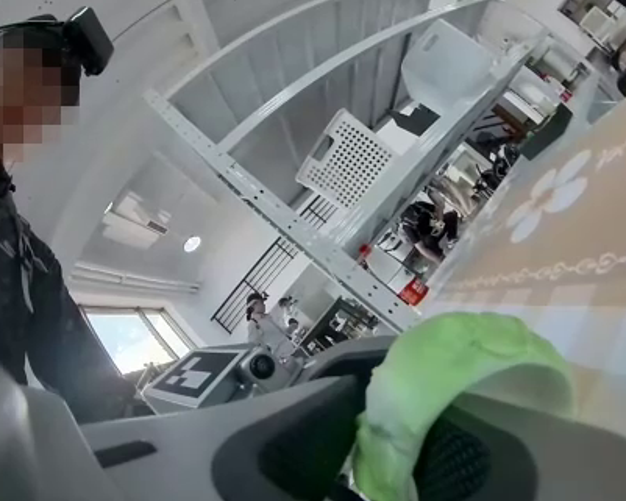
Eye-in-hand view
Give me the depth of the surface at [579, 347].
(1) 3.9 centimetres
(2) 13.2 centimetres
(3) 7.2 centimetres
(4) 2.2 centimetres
3

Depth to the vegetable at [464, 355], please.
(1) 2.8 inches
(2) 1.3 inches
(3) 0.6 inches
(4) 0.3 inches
1

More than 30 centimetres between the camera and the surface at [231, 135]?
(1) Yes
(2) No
1

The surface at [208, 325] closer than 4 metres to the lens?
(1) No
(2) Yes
1

